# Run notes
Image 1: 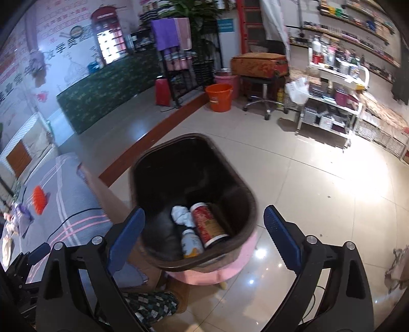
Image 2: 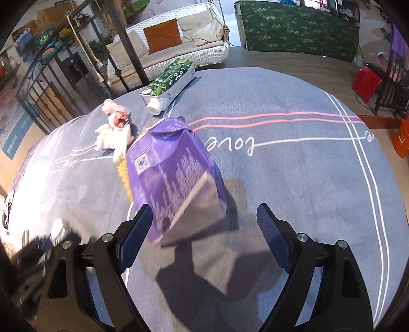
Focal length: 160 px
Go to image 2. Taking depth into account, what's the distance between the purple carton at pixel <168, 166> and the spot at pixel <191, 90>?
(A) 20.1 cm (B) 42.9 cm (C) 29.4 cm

A

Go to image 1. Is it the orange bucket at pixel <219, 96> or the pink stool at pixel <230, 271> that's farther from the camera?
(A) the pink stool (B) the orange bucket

B

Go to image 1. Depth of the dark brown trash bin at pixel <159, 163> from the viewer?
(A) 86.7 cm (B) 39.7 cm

B

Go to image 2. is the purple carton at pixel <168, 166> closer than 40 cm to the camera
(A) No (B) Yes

B

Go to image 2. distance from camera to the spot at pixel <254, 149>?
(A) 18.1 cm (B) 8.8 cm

A

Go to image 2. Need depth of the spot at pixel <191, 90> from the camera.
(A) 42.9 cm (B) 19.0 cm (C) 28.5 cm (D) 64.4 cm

C

